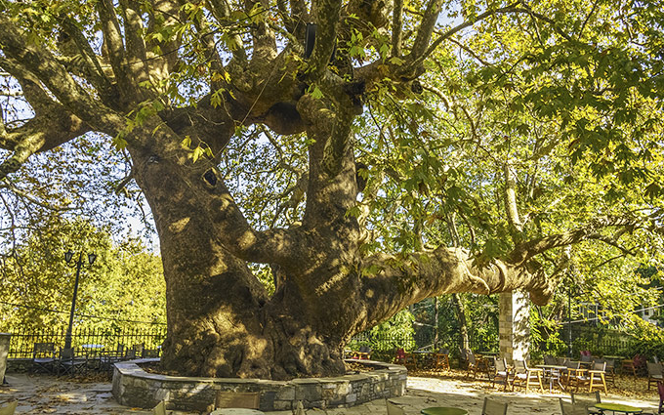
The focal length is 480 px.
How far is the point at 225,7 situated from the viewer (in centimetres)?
740

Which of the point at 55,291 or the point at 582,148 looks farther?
the point at 55,291

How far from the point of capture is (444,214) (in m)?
6.02

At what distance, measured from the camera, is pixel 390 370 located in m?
11.2

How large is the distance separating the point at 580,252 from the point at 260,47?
11.6 m

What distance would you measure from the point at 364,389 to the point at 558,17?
7.62m

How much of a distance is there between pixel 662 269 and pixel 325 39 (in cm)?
1544

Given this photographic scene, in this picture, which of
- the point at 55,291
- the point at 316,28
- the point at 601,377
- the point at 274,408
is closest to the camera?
the point at 316,28

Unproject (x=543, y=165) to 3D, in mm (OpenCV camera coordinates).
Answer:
(7901, -1553, 17357)

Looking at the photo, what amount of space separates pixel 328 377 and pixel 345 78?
239 inches

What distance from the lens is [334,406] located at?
29.4 feet

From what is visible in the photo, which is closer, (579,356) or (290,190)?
(290,190)

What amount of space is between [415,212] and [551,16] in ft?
21.0

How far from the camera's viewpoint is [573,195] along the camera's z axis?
1322 cm

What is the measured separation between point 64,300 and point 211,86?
44.8 feet

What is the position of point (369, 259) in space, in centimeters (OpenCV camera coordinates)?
(83, 114, 1027)

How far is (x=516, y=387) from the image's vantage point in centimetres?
1398

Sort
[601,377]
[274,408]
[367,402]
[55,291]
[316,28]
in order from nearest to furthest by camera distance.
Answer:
[316,28], [274,408], [367,402], [601,377], [55,291]

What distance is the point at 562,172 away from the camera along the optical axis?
1390cm

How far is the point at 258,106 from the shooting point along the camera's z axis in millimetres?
11191

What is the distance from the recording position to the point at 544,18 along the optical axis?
5984 mm

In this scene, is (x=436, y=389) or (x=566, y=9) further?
(x=436, y=389)

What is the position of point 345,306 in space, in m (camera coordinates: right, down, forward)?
(0.28, 2.03, 9.64)
